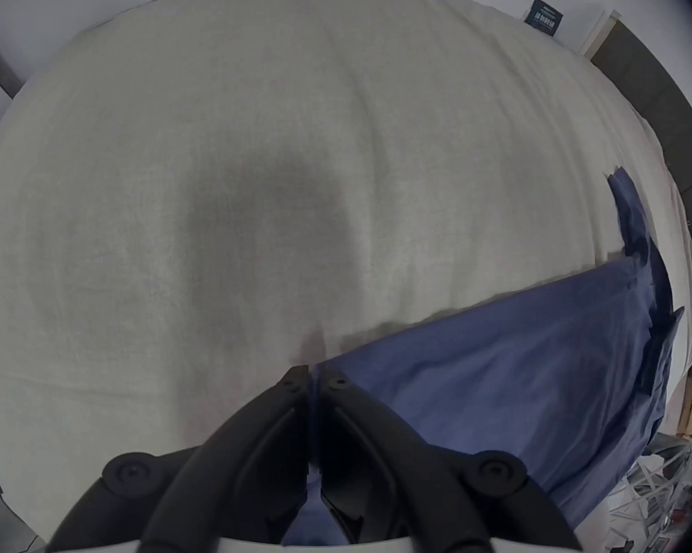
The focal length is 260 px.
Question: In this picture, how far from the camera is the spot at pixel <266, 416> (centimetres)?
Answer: 7 centimetres.

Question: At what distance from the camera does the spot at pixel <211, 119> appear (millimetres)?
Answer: 163 millimetres.

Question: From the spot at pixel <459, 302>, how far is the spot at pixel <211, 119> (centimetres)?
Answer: 23 centimetres.

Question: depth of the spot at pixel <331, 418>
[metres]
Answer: 0.08 metres.

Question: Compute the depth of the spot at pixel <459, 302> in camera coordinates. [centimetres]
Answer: 16 centimetres.

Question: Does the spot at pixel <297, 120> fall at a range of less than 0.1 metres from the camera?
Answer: No.

